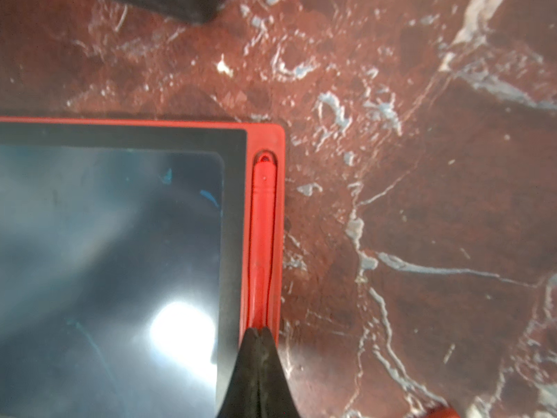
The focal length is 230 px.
So how far away from us is the point at (366, 239) in this picture?
100 mm
how far is it the point at (361, 296) to the point at (366, 239)
22 mm
Please give distance of the point at (30, 367) from the point at (98, 388).
35 mm
How far apart, point to point, are the point at (300, 334) and the point at (106, 389)?
92 mm
